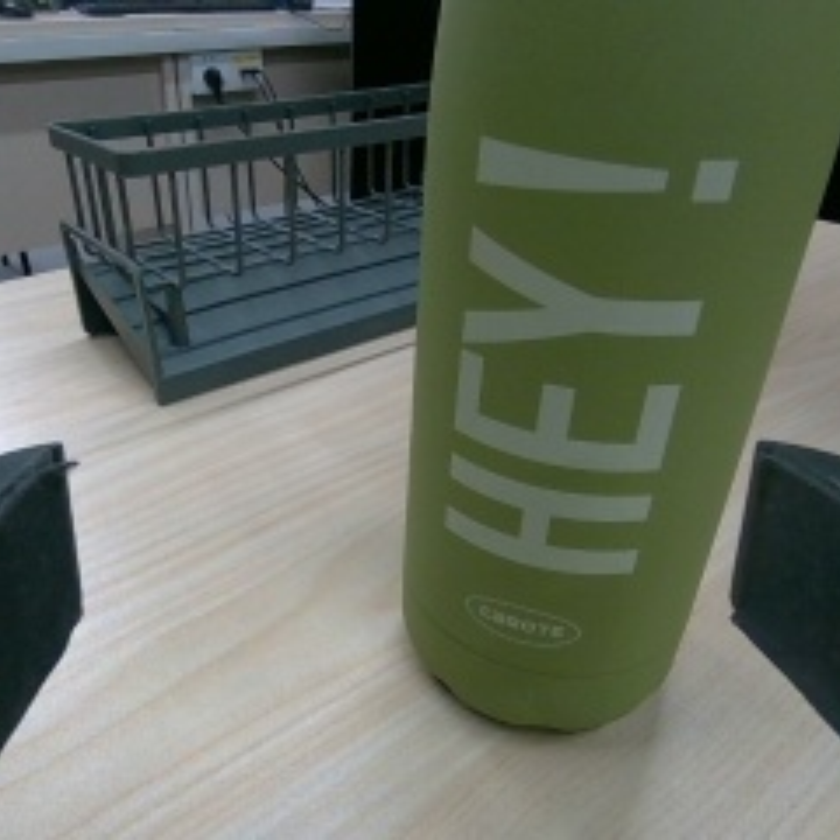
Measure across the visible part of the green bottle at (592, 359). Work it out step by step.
Physical span ≈ 6.3 cm
Opposite edges: (418, 348), (767, 370)
Apparent span = sqrt((767 - 418)^2 + (370 - 348)^2) = 350 px
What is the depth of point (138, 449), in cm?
29.2
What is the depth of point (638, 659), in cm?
16.5
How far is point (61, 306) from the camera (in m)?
0.43
